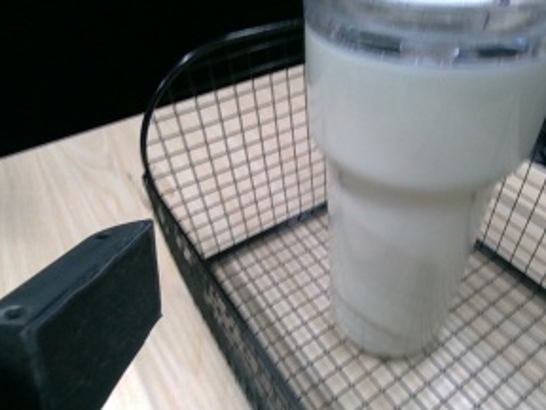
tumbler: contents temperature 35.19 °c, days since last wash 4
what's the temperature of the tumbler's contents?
35.19 °c

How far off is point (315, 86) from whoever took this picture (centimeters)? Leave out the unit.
15.0

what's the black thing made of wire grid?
a wire basket

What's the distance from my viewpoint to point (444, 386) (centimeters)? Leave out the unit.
23.7

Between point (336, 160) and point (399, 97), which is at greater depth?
point (336, 160)

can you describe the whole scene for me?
a pale tumbler with a clear lid stands in a black wire mesh basket on a light wood surface. a dark gripper finger pokes in from the lower left. the background at the top left is black.

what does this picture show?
it's a close view of a whitish tumbler sitting in a black wire basket on a light wooden surface, with part of a gripper at the edge.

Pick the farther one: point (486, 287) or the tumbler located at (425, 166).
point (486, 287)

